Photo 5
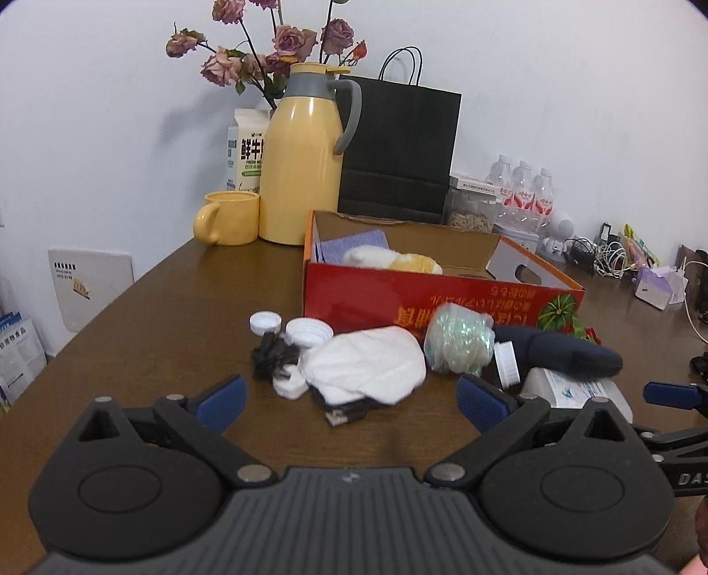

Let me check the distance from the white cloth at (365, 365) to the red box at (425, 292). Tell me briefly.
Estimated: 3.8 inches.
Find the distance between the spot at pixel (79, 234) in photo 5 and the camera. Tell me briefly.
About 30.4 inches.
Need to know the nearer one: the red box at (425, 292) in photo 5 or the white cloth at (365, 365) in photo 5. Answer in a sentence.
The white cloth is the nearer one.
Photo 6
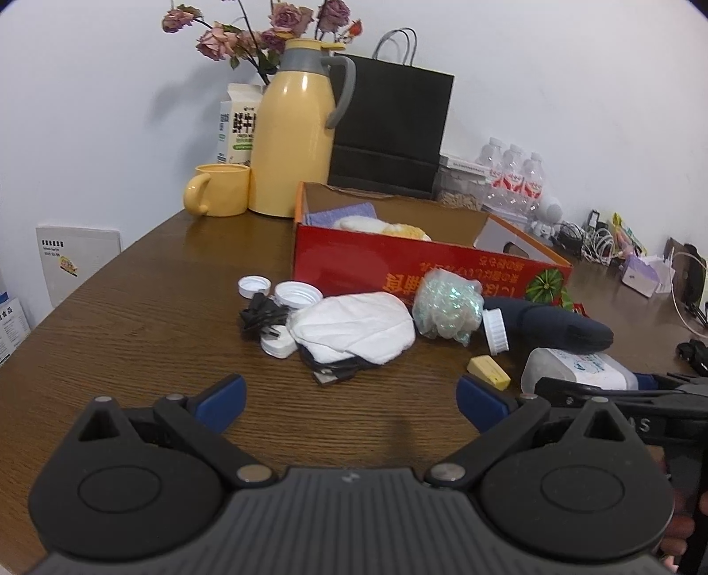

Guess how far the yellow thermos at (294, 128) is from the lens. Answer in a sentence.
It's about 18.3 inches away.
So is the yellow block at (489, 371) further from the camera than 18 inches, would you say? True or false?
False
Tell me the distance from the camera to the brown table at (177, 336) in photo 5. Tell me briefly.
About 10.8 inches.
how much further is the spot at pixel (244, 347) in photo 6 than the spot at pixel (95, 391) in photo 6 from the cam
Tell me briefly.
2.9 inches behind.
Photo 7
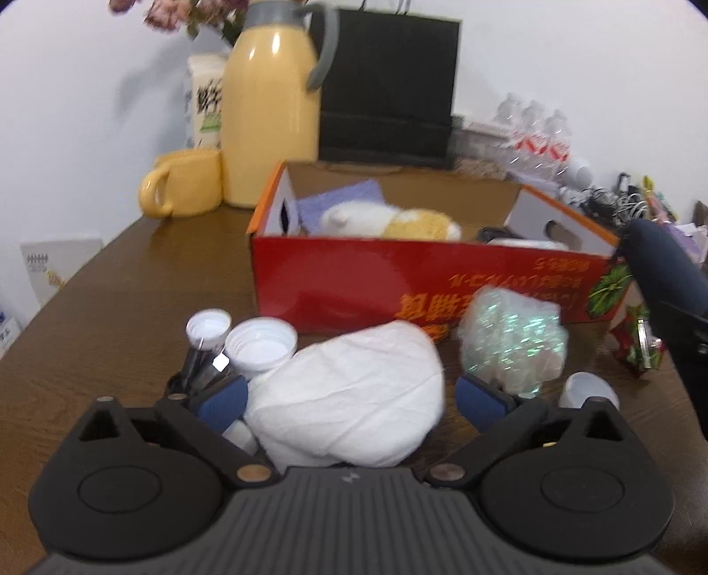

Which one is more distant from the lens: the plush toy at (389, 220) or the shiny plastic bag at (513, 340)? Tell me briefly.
The plush toy.
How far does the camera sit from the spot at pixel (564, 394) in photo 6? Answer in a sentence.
The camera is 6.5 inches from the spot at pixel (564, 394) in photo 6.
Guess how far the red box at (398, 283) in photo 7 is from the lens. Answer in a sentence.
The depth is 7.6 inches.
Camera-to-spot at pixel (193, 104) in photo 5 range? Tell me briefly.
Close to 25.4 inches.
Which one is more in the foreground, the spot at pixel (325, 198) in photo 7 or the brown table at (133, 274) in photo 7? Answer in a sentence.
The brown table at (133, 274) in photo 7 is in front.
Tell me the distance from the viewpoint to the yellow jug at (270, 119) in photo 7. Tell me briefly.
Roughly 14.1 inches.
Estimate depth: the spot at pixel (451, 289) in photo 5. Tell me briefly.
About 11.8 inches from the camera.
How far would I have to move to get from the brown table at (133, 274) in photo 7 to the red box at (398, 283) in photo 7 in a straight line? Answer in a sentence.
It's about 9.7 inches.
